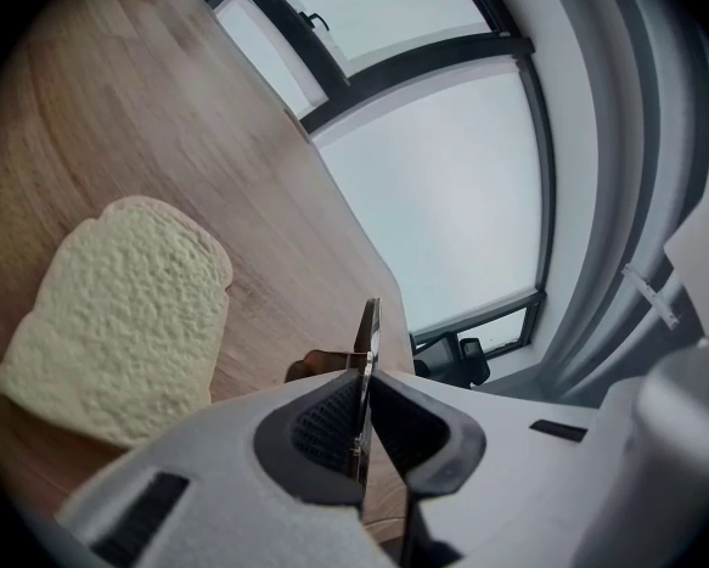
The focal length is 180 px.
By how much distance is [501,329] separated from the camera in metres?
1.469

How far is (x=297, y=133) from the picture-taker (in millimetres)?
373

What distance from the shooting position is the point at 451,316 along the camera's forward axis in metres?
1.429

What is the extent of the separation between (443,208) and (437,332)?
1.020 m

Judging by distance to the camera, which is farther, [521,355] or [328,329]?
[521,355]

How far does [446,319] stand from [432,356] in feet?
1.439

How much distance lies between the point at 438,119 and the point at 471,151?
21.8 cm

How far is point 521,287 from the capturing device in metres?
1.170

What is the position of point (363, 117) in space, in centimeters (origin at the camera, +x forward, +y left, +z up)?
(61.9, -2.9, 71.3)

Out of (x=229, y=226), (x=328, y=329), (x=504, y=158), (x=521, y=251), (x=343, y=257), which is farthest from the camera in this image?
(x=521, y=251)

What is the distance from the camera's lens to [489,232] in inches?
36.14

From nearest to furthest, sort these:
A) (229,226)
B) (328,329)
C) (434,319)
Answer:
(229,226)
(328,329)
(434,319)

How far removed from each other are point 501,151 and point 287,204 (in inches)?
41.10

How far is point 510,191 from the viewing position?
2.427ft

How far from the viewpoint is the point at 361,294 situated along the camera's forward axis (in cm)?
36.9

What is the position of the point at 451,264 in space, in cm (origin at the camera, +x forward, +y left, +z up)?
(108.9, -62.6, 12.5)

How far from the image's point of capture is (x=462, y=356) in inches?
44.82

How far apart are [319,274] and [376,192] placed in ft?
2.458

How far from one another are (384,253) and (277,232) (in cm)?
91.8

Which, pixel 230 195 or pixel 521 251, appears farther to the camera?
pixel 521 251

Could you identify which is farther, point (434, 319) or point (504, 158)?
point (434, 319)

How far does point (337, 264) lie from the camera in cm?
32.1

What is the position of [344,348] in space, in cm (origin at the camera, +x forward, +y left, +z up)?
(24.4, 1.4, -8.9)
